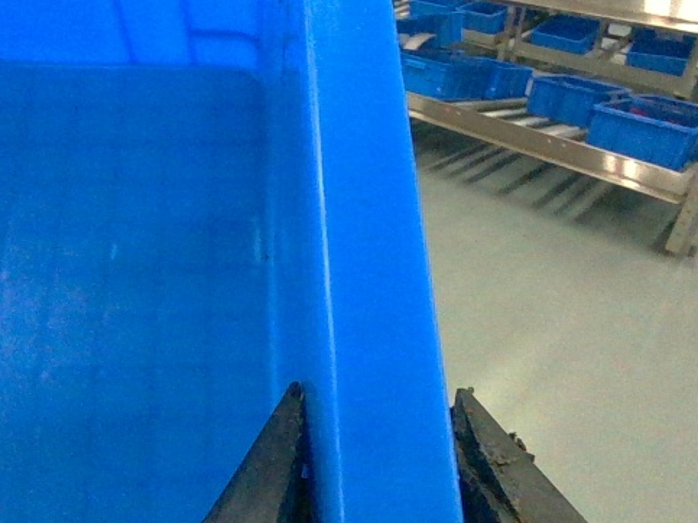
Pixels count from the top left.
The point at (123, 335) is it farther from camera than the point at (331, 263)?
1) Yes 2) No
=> 1
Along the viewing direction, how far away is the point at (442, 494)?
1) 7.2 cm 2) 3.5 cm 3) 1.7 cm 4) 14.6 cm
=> 1
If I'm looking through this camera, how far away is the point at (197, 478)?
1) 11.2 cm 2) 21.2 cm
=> 2
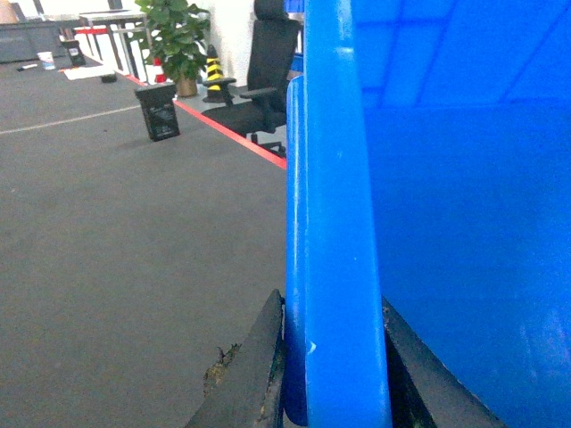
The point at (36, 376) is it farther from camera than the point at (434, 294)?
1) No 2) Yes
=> 2
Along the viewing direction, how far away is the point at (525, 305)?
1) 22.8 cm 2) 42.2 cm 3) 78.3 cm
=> 1
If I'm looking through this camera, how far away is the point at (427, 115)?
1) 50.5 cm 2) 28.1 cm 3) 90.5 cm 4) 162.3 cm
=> 2
